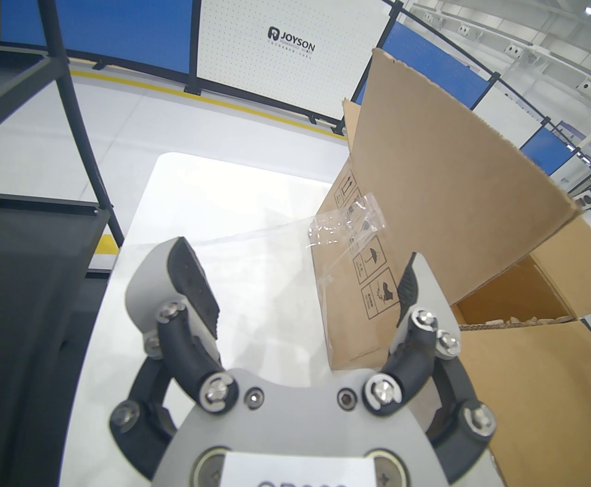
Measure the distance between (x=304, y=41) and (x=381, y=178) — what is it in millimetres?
2246

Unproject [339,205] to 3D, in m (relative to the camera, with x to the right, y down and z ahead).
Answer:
(0.054, -0.054, 0.309)

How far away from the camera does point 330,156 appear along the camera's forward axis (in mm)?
2079

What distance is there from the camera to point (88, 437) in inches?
6.59

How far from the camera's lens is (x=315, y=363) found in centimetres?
27.6

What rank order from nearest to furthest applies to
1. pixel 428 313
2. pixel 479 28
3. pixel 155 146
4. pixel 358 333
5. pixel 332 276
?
pixel 428 313 < pixel 358 333 < pixel 332 276 < pixel 155 146 < pixel 479 28

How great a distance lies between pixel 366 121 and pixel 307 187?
25.9 cm

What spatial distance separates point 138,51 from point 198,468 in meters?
2.548

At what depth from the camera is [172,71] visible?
1.768 meters

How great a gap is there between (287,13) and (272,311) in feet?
7.465

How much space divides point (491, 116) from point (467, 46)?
4.057 feet

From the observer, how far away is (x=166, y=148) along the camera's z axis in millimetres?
1364

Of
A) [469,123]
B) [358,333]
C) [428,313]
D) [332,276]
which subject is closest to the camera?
[428,313]

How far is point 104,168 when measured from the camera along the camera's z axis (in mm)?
1107

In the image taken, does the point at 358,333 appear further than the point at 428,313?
Yes

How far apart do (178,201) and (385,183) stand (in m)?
0.312

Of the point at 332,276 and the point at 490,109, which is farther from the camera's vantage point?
the point at 490,109

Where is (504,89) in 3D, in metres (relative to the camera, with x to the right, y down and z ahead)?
(2.414, -1.833, 2.359)

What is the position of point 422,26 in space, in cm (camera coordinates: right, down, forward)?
(109.4, -197.3, 182.8)

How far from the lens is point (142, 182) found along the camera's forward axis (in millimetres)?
1146

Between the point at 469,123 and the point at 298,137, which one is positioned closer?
the point at 469,123

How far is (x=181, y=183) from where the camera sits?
0.375 m

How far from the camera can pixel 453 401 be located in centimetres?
6.9
